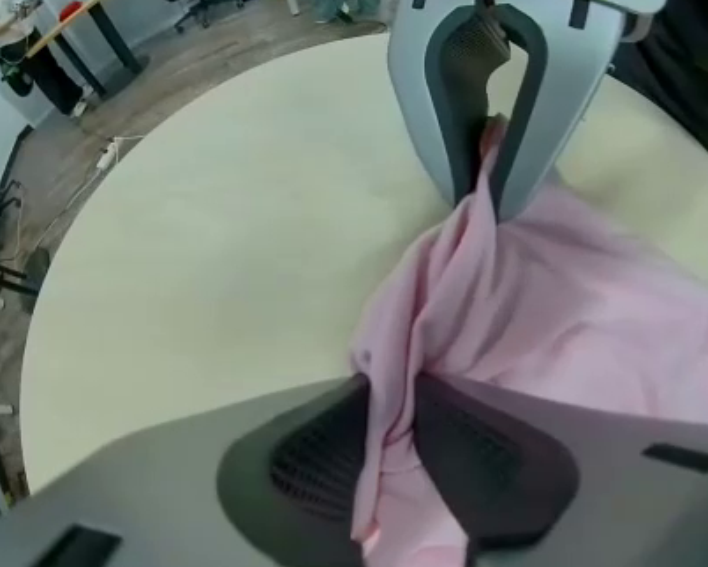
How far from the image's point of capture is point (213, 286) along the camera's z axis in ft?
0.566

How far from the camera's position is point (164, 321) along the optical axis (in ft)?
0.564

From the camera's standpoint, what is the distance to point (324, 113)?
0.195 m

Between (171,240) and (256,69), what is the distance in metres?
0.199

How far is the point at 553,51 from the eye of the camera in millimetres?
55

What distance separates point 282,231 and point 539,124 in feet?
0.514

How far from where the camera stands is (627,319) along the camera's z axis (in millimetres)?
102

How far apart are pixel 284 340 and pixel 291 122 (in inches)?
6.81

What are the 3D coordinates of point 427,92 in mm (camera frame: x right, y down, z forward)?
(30, -81, 92)

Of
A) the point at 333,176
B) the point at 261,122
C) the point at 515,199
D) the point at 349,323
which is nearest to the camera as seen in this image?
the point at 515,199

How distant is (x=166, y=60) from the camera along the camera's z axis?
1.451 metres

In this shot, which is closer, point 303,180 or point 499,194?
point 499,194

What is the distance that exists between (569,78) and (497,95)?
0.162 m

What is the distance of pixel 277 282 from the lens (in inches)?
6.58

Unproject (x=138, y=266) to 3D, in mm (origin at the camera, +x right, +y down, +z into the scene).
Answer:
(-172, -8, 185)

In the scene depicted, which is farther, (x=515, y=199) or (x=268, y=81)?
(x=268, y=81)

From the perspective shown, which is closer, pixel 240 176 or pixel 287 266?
pixel 287 266

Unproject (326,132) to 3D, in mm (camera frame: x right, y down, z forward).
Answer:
(-24, -118, 189)

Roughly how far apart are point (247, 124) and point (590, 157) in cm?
29.9

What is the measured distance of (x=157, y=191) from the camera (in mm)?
199

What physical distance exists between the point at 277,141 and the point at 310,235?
0.091 meters

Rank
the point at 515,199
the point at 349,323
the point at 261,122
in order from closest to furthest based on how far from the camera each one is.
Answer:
the point at 515,199, the point at 349,323, the point at 261,122

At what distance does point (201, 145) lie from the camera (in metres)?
0.204
